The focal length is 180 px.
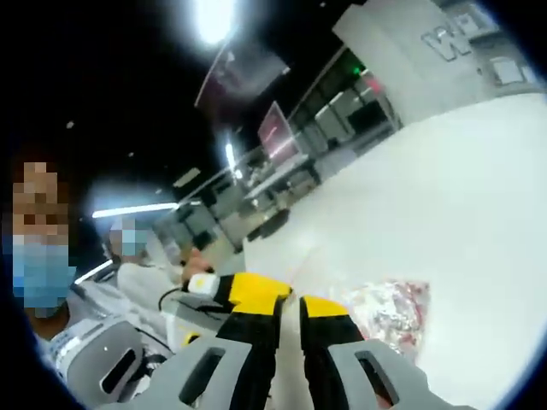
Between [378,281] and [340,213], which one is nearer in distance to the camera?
[378,281]

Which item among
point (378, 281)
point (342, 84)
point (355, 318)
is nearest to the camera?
point (355, 318)

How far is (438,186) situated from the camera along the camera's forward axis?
0.654 ft

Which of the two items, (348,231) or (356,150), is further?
(356,150)

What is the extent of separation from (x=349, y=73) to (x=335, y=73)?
1.146 ft

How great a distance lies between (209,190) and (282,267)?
4766mm

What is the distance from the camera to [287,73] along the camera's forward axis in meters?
0.484

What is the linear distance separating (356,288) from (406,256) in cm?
6.1

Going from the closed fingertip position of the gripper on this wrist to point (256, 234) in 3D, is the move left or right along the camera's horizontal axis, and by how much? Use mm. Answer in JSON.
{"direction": "left", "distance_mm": 105}

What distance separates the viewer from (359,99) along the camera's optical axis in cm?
299.9

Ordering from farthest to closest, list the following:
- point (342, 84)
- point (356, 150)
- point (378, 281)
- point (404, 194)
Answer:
point (342, 84) → point (356, 150) → point (404, 194) → point (378, 281)

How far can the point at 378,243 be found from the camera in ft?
0.650

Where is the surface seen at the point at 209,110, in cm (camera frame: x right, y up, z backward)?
(-40.6, 55.3, -81.3)

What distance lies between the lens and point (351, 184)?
1.615ft

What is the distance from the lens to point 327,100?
11.759 feet

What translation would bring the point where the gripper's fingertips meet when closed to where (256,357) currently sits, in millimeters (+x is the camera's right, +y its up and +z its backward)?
(-22, -2, 74)

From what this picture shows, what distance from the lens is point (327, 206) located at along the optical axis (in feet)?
1.461

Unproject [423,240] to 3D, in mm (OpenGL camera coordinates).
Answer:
(146, -30, -148)

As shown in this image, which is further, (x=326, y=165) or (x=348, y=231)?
(x=326, y=165)

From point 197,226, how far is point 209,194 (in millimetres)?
998

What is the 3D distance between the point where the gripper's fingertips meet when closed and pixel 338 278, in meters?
0.081

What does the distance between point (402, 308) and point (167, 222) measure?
5.581m

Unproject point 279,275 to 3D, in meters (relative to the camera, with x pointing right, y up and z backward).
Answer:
(-0.009, -0.101, -0.277)

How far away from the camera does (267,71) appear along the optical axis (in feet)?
1.668

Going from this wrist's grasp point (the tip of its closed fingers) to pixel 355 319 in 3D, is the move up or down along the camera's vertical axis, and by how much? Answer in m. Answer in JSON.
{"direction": "down", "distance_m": 0.035}

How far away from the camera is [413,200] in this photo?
223 millimetres

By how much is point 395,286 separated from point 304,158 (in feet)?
1.891
